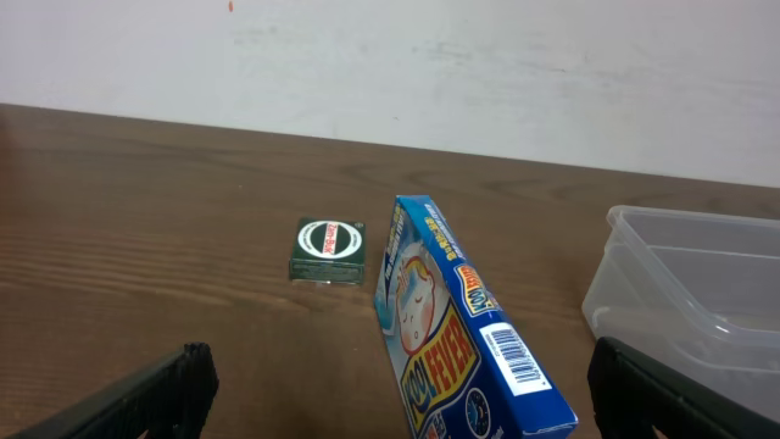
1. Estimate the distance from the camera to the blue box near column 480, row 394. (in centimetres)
around 16.7 cm
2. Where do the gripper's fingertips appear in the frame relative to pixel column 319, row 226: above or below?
below
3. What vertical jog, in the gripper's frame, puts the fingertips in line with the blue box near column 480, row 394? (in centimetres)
down by 6.8 cm
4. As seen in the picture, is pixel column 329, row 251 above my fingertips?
yes
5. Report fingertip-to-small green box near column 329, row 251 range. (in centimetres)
around 24.7 cm
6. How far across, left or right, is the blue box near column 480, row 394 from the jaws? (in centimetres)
right by 3.8 cm
